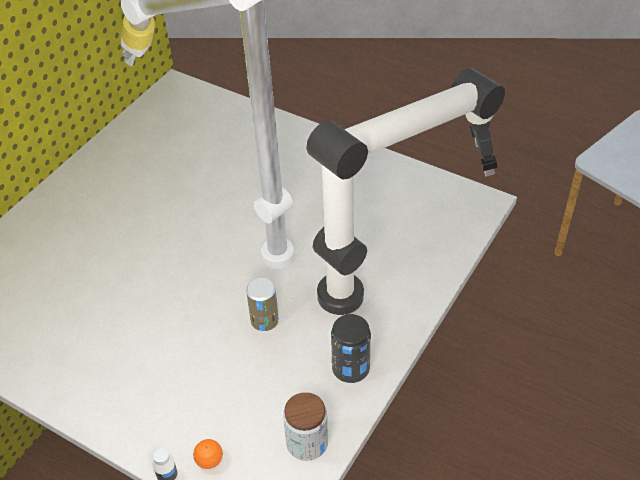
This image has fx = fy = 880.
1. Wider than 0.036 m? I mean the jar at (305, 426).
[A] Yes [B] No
A
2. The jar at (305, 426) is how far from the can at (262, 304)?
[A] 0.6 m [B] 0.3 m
B
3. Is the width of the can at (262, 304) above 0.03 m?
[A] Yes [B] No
A
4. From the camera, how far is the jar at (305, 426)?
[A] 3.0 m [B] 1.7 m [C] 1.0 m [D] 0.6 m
B
